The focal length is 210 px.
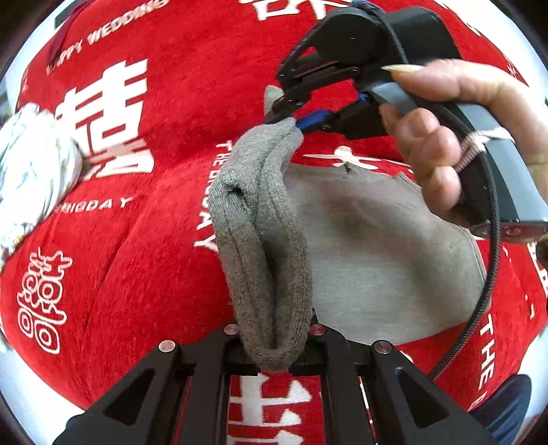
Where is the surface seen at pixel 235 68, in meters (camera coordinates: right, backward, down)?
(-0.074, -0.292, -0.299)

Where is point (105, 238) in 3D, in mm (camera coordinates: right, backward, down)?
(-279, -263, 8)

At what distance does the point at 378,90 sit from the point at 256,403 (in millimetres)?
251

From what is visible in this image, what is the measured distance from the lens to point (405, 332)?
0.166 m

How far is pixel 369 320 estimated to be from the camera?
0.581ft

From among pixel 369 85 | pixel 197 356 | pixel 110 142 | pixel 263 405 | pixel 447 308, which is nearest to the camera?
pixel 197 356

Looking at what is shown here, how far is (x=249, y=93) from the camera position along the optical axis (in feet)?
1.036

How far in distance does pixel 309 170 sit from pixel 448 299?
295 mm

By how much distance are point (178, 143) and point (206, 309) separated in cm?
35.5

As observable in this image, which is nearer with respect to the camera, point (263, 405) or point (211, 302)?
point (263, 405)

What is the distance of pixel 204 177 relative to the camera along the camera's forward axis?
348mm

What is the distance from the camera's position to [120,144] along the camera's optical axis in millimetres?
358

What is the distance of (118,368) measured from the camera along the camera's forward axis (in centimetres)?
14.3

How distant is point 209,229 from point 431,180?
0.240 metres

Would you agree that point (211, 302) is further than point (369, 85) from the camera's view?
Yes

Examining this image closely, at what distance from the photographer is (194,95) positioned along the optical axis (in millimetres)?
315

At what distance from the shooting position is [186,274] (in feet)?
0.700
